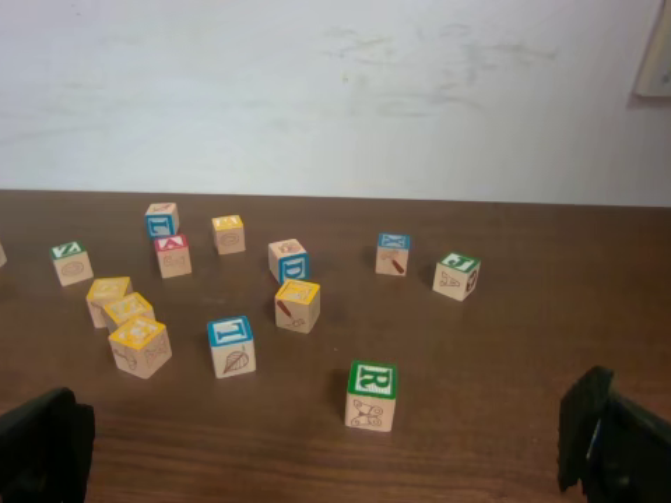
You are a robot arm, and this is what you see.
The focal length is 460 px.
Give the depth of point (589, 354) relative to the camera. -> Approx. 38 cm.
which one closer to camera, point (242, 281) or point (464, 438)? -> Point (464, 438).
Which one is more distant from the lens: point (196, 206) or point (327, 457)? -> Point (196, 206).
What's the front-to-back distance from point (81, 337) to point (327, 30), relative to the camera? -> Approx. 17 cm.
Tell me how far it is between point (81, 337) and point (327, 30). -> Approx. 43 cm.
